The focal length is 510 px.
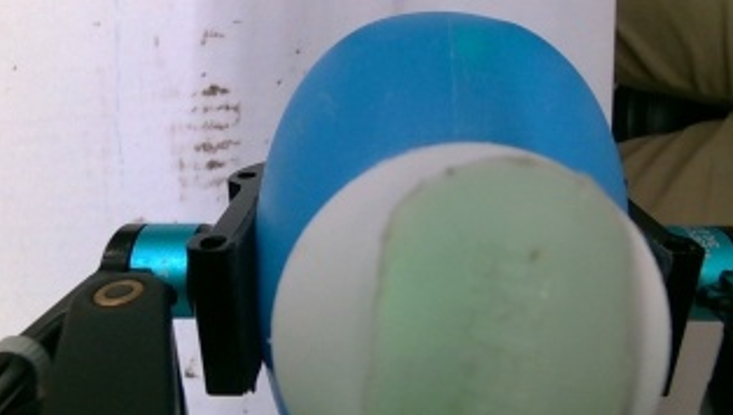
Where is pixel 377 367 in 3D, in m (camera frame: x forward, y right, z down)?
(0.061, 0.001, 0.019)

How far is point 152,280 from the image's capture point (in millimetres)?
79

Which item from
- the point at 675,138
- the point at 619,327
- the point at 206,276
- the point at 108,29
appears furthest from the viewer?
the point at 675,138

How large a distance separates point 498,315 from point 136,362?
0.144ft

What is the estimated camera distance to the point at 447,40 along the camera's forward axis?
0.280ft

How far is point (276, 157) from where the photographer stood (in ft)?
0.290

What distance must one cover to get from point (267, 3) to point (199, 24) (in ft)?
0.143

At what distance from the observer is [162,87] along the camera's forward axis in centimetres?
31.2

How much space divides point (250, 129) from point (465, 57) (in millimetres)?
246

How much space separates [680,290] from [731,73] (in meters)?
0.461

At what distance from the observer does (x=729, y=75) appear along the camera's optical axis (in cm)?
43.4

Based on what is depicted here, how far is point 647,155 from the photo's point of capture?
1.504 ft

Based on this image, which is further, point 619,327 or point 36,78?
point 36,78

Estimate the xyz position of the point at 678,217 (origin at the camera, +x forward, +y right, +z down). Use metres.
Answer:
(0.420, 0.262, 0.009)

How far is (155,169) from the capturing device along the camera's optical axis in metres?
0.318

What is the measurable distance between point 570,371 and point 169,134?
11.85 inches

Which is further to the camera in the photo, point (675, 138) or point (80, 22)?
point (675, 138)

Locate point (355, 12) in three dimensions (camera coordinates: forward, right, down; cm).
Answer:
(30.0, -0.6, -11.7)

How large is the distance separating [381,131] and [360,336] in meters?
0.030

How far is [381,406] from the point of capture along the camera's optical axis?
0.061m

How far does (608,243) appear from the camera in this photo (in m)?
0.062

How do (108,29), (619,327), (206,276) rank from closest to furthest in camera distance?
(619,327) < (206,276) < (108,29)

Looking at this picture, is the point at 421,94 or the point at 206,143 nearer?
the point at 421,94
